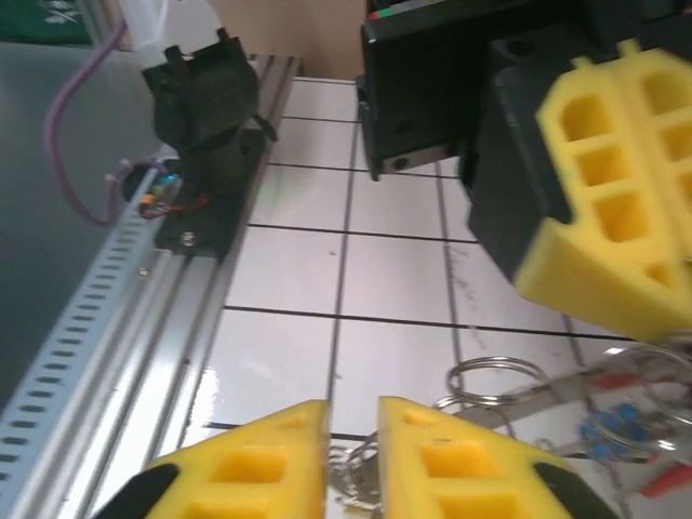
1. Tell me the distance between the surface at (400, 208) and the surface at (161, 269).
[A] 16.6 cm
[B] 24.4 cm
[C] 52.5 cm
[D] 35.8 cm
B
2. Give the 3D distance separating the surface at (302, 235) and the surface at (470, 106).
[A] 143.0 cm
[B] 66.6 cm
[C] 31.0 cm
C
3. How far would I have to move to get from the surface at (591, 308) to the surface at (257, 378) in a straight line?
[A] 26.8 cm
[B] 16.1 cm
A
